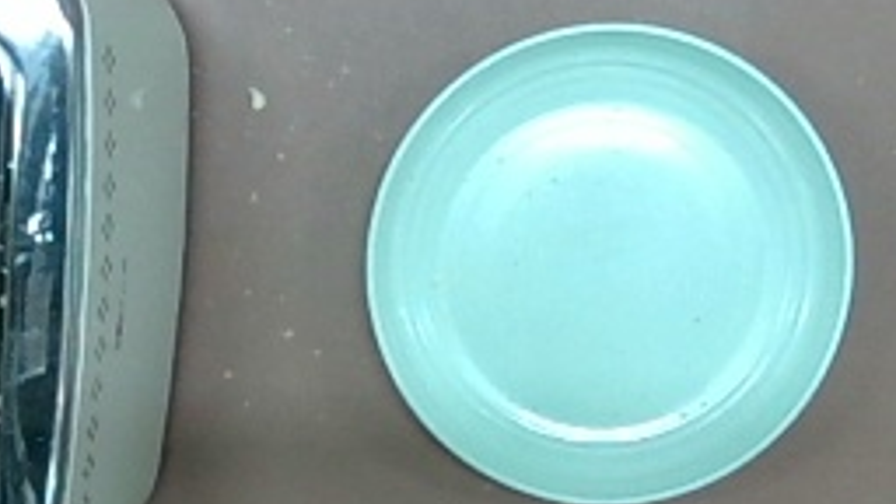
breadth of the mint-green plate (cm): 19.8
